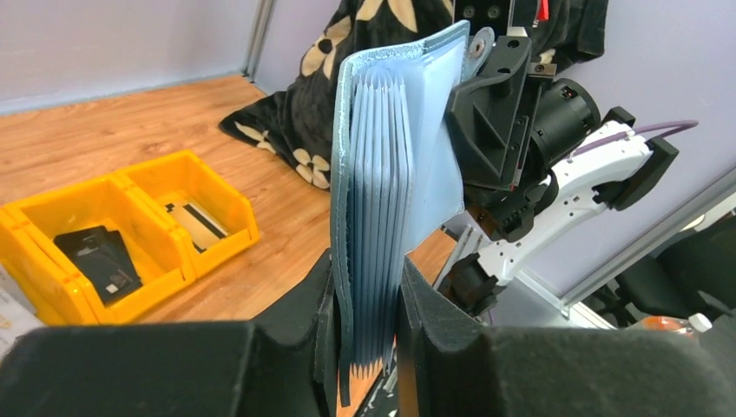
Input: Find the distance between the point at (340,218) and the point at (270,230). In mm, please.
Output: 587 millimeters.
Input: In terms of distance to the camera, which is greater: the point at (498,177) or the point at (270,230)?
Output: The point at (270,230).
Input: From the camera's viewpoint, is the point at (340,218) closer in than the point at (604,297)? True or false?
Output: True.
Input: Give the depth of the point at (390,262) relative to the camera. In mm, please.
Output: 106 millimeters.
